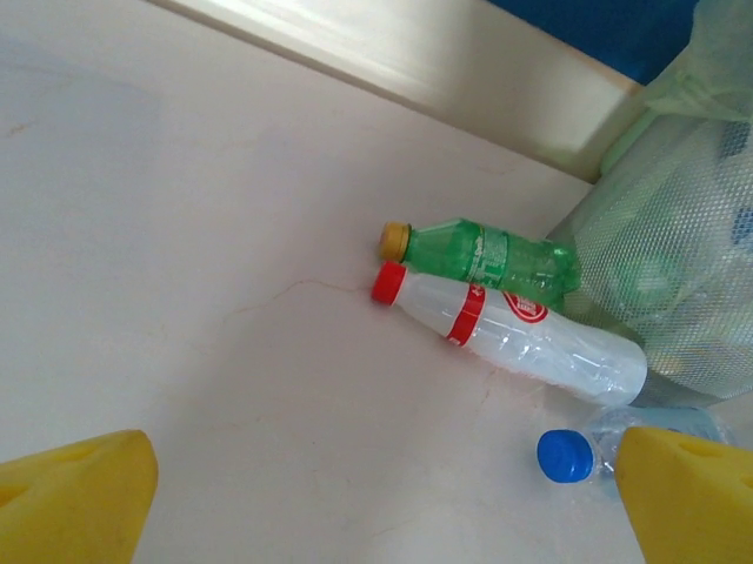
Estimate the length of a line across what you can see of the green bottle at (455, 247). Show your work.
Real size ≈ 16.7 cm
Endpoints: (385, 227), (578, 282)
Apparent size = √((578 − 385)² + (282 − 227)²) = 201 px
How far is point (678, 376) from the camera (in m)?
0.361
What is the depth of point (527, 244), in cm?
36.7
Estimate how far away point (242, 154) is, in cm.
37.9
